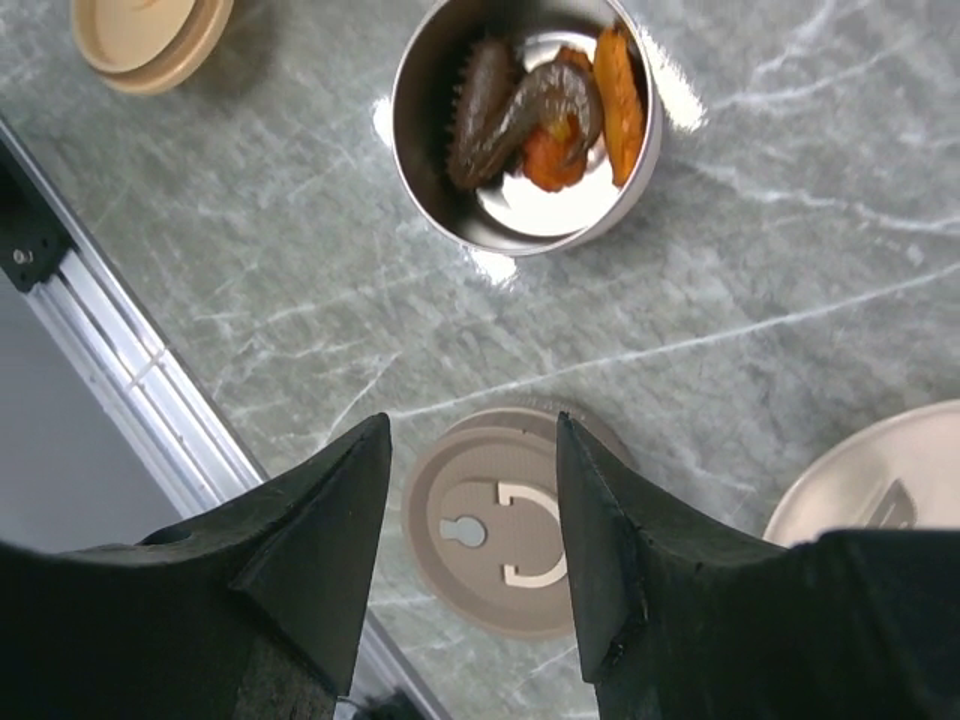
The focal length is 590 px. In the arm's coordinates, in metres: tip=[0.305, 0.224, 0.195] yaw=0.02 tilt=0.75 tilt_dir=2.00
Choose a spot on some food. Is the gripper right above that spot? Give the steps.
Food: pixel (611, 59)
Spot straight below the gripper: (601, 327)
Error right in the image ≈ 0.006 m
Error up in the image ≈ 0.123 m
Image right, in the arm's axes = (cos(yaw), sin(yaw)) = (cos(0.02), sin(0.02)) = (1.000, 0.020)
Image up, in the arm's axes = (-sin(yaw), cos(yaw)) = (-0.020, 1.000)
Move = error right · image right + error up · image up = 0.006 · (1.000, 0.020) + 0.123 · (-0.020, 1.000) = (0.004, 0.123) m
Goal = tip + move = (0.305, 0.224) + (0.004, 0.123) = (0.309, 0.347) m
Distance to move = √(0.004² + 0.123²) = 0.123 m
Lined up (within 0.02 m)? 0.123 ≥ 0.02, so no
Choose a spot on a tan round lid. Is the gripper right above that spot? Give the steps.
Tan round lid: pixel (891, 476)
Spot straight below the gripper: (601, 327)
Error right in the image ≈ 0.141 m
Error up in the image ≈ -0.063 m
Image right, in the arm's axes = (cos(yaw), sin(yaw)) = (cos(0.02), sin(0.02)) = (1.000, 0.020)
Image up, in the arm's axes = (-sin(yaw), cos(yaw)) = (-0.020, 1.000)
Move = error right · image right + error up · image up = 0.141 · (1.000, 0.020) + (-0.063) · (-0.020, 1.000) = (0.142, -0.060) m
Goal = tip + move = (0.305, 0.224) + (0.142, -0.060) = (0.447, 0.164) m
Distance to move = √(0.142² + (-0.060)²) = 0.154 m
Lined up (within 0.02 m)? 0.154 ≥ 0.02, so no
